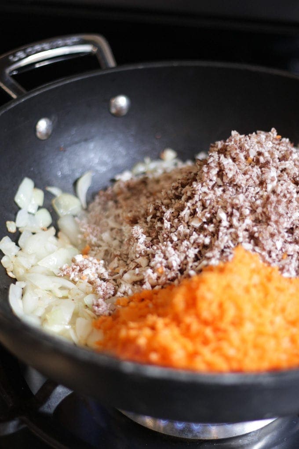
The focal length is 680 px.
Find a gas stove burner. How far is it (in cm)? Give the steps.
Location: (198, 427)
Endpoints: (122, 412), (276, 419)
Size in pixels = √((276 - 122)² + (419 - 412)²) = 154 px
Actual size ≈ 9.1 cm
Distance = focal length × actual size / size in pixels = 680 × 9.1 / 154 = 40.2 cm
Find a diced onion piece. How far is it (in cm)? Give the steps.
Location: (49, 282)
Endpoints: (27, 277), (73, 286)
Size in pixels = √((73 - 27)² + (286 - 277)²) = 47 px
Actual size ≈ 3.1 cm
Distance = focal length × actual size / size in pixels = 680 × 3.1 / 47 = 44.9 cm
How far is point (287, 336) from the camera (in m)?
0.360
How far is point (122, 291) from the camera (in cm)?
42.6
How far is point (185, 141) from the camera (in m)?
0.576
